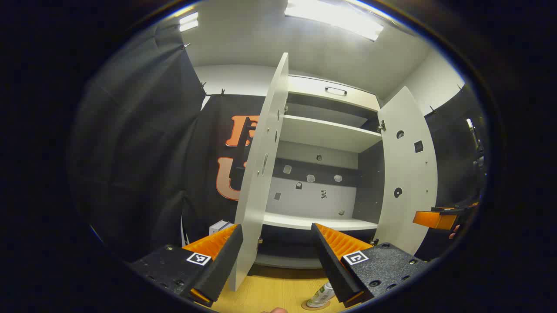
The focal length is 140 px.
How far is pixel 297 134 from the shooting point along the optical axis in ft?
2.247

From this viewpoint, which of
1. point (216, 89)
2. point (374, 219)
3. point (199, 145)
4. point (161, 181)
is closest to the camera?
point (374, 219)

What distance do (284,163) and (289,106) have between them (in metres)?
0.358

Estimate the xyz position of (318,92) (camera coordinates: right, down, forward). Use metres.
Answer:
(0.197, -0.360, 0.577)

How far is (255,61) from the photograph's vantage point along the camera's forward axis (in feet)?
5.815

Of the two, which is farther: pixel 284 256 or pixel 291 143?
pixel 291 143

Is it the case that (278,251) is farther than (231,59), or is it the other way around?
(231,59)

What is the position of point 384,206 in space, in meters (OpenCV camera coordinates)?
(0.426, 0.218, 0.402)

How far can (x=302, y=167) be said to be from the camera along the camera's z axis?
2.491 ft

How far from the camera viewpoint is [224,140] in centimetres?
99.7

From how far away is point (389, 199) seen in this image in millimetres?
381

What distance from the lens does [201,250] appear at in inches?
2.97

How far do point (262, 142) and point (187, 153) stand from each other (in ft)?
2.927

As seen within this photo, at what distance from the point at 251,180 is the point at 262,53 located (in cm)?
238.2

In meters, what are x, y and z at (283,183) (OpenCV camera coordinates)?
(0.032, 0.152, 0.741)

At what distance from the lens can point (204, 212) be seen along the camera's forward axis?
0.910 metres

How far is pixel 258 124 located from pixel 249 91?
1.781m

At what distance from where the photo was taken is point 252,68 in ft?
5.861

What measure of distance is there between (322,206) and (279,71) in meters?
0.730

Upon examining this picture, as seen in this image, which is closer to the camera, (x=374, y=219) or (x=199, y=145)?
(x=374, y=219)

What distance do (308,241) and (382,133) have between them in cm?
72.3

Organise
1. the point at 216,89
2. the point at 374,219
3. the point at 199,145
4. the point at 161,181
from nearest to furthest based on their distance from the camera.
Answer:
1. the point at 374,219
2. the point at 161,181
3. the point at 199,145
4. the point at 216,89

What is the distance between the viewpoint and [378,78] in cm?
147.3
